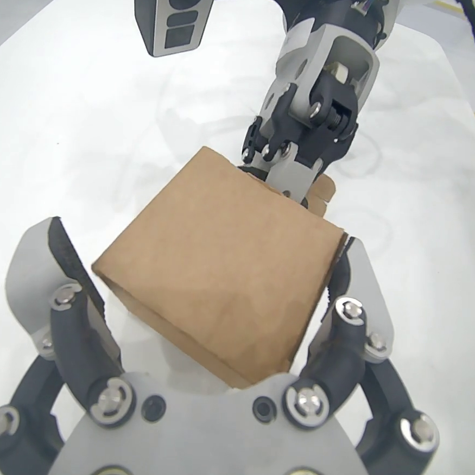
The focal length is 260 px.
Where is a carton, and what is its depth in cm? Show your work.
Location: (216, 271)
Endpoints: (159, 193), (314, 308)
Size in pixels = √((314 − 159)² + (308 − 193)²) = 193 px
True size ≈ 8.2 cm
Distance = focal length × true size / size in pixels = 260 × 8.2 / 193 = 11.0 cm
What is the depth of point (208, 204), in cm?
12.0
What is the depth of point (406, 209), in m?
0.242
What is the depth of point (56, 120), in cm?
23.3
